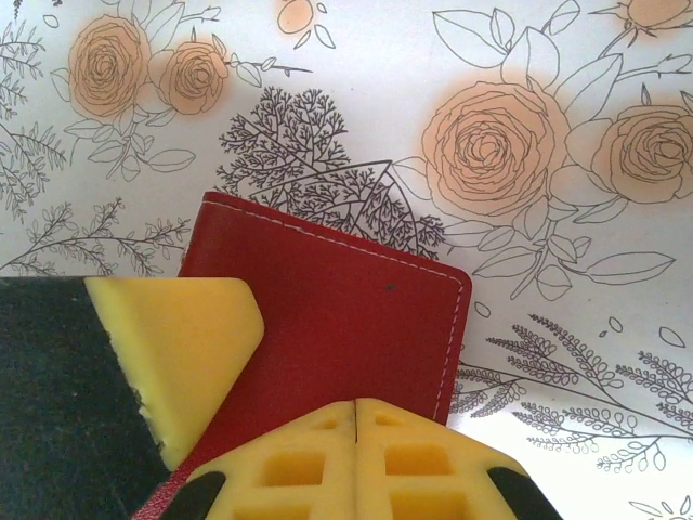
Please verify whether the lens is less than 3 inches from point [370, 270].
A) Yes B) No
B
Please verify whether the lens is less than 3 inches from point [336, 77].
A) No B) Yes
A
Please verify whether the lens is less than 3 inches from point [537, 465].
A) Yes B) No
B
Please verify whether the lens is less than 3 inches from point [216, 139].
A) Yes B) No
B
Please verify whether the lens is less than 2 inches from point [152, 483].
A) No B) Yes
A
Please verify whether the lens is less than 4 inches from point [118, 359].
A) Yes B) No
A
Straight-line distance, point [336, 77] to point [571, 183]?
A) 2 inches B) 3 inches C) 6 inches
B
